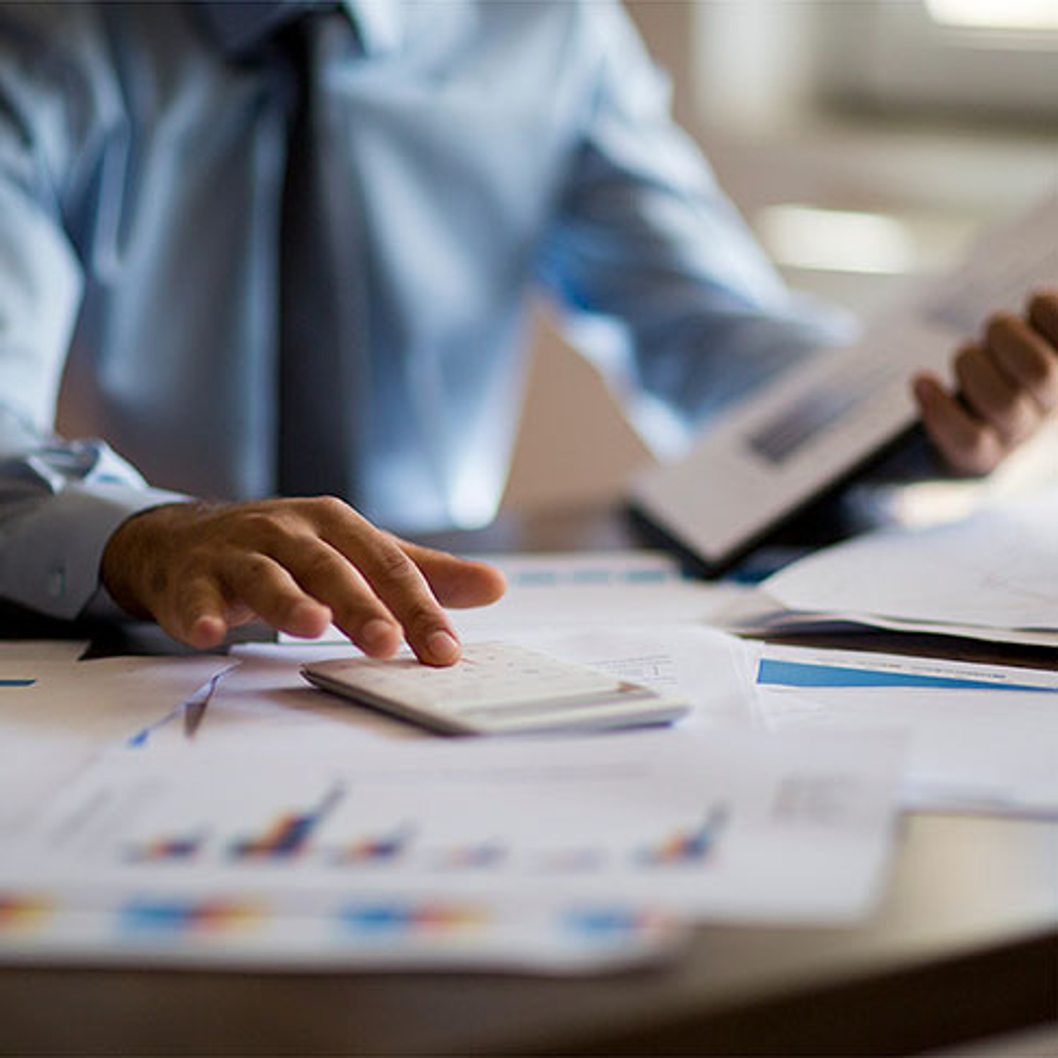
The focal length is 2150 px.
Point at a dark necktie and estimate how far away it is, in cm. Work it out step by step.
Pixel: (307, 294)
Endpoints: (303, 20), (311, 494)
Span in pixels = √((311 − 303)² + (494 − 20)²) = 474 px
Real span ≈ 31.4 cm
Distance from the camera = focal length × real span / span in pixels = 2150 × 31.4 / 474 = 142.4 cm
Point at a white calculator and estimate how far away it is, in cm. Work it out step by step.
Pixel: (498, 691)
Endpoints: (303, 674), (685, 704)
Span in pixels = √((685 − 303)² + (704 − 674)²) = 383 px
Real span ≈ 14.8 cm
Distance from the camera = focal length × real span / span in pixels = 2150 × 14.8 / 383 = 83.1 cm
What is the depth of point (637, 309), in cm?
178.1
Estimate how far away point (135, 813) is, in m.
0.721
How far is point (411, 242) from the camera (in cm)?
167.6
